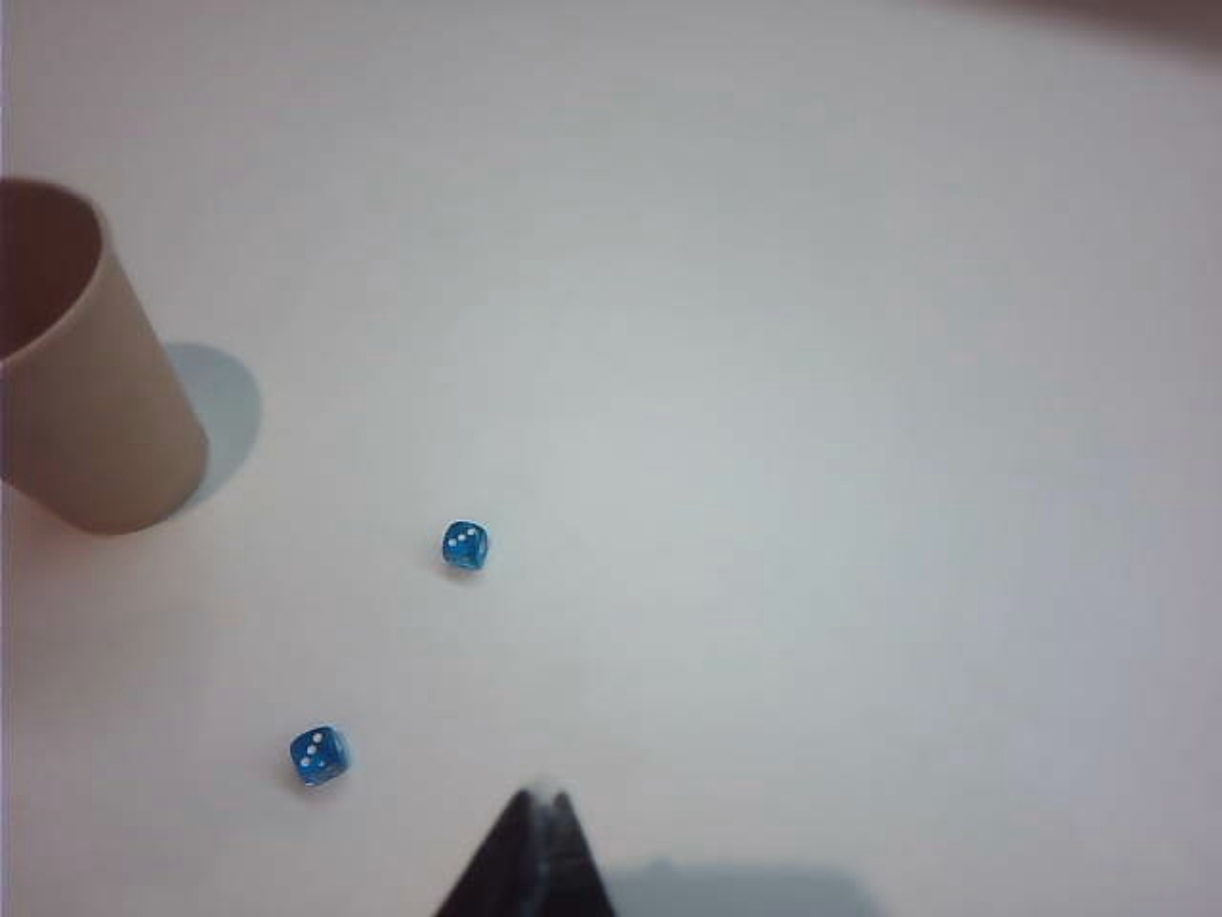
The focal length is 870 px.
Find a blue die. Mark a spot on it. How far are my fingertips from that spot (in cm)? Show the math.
Where the fingertips would meet: at (540, 794), depth ≈ 9.6 cm
Blue die: at (319, 753), depth ≈ 24.2 cm
Forward = object depth - fingertip depth = 24.2 - 9.6 = 14.6 cm
Right of the fingertips ≈ -7.5 cm
Down from the fingertips ≈ 4.5 cm
Distance = √(forward² + right² + down²) = √(14.6² + (-7.5)² + 4.5²) = 17.0 cm
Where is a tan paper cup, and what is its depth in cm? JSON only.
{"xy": [104, 440], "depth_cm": 25.4}
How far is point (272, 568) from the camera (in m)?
0.286
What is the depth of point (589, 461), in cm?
30.7
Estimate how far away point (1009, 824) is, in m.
0.240
